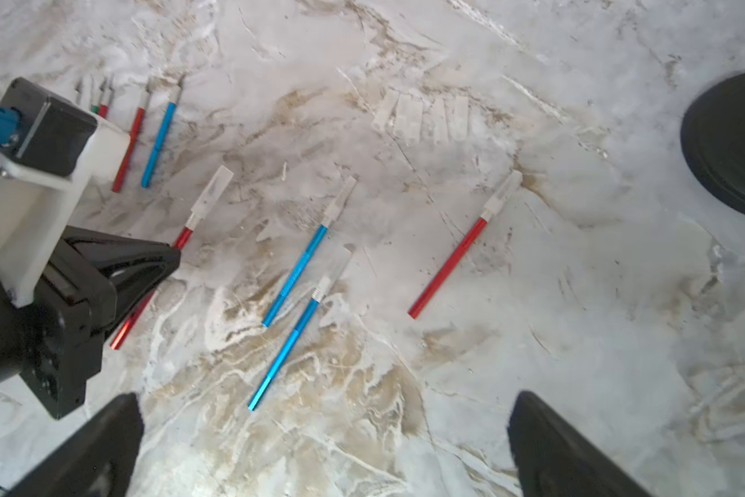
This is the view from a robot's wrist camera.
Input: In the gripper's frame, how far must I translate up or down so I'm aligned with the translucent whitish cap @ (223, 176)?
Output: Down by 6.4 cm
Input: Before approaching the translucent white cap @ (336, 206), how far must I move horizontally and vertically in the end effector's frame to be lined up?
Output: Right by 0.6 cm, down by 6.9 cm
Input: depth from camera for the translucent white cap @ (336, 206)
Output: 33.8 cm
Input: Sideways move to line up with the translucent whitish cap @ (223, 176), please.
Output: Left by 10.7 cm
